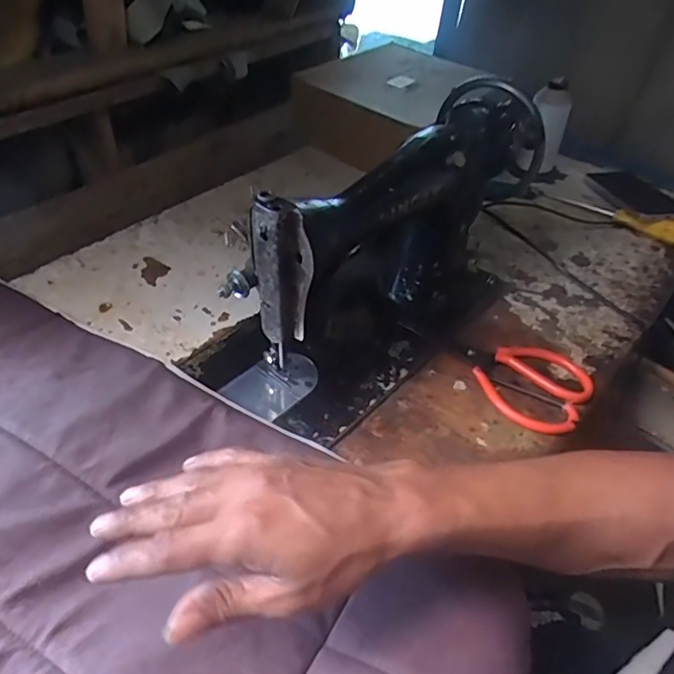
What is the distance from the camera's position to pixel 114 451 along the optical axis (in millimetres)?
447

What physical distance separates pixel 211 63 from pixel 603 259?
625 millimetres

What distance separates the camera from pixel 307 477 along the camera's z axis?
0.31 m

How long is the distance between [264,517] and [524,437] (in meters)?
0.30

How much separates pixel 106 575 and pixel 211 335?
317 millimetres

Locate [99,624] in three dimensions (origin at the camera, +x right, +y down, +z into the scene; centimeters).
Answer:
(-15.6, 18.9, 35.5)

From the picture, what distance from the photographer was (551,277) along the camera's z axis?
674 millimetres

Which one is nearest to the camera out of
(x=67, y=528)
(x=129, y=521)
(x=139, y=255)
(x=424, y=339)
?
(x=129, y=521)

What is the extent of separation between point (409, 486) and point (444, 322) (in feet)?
1.03

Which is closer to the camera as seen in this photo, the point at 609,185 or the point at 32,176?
the point at 32,176

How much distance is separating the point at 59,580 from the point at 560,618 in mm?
478

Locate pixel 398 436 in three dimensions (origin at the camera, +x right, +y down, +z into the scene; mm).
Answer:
(56, 91, 492)

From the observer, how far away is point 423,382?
1.782 ft

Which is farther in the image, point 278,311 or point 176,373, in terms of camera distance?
point 176,373

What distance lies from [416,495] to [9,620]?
0.28 metres

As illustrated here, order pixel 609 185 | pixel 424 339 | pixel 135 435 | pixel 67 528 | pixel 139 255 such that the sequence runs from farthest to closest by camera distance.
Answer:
1. pixel 609 185
2. pixel 139 255
3. pixel 424 339
4. pixel 135 435
5. pixel 67 528

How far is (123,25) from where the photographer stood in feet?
2.31

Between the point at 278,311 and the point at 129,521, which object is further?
the point at 278,311

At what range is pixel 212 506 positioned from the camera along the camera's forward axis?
30.3 centimetres

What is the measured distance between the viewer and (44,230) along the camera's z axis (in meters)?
0.75

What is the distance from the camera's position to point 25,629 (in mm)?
352

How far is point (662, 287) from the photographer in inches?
26.61

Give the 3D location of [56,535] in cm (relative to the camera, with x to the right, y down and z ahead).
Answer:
(-20.6, 14.5, 39.5)
